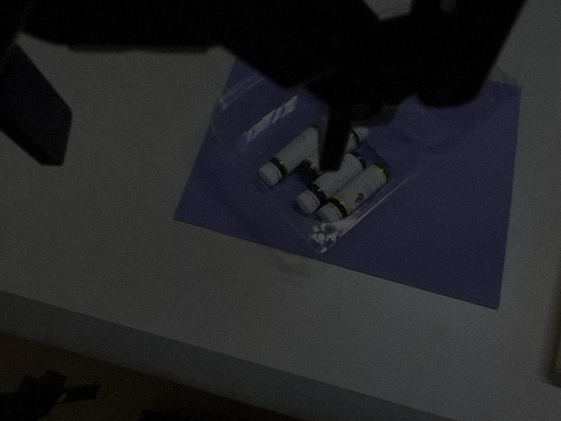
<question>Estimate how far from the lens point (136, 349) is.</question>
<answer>I'd say 17.3 in.</answer>
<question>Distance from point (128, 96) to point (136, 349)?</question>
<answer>approx 11.1 in</answer>
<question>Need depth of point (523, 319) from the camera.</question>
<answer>It's about 17.5 in away.</answer>
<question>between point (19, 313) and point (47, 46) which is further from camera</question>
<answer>Looks like point (47, 46).</answer>
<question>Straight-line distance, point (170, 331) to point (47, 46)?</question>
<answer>Best guess: 14.8 in.</answer>
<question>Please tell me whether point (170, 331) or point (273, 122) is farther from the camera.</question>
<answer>I'd go with point (273, 122).</answer>
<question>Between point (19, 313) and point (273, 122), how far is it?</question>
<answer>Approximately 12.6 in.</answer>
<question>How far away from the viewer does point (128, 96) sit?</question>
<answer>Looks like 21.0 in.</answer>
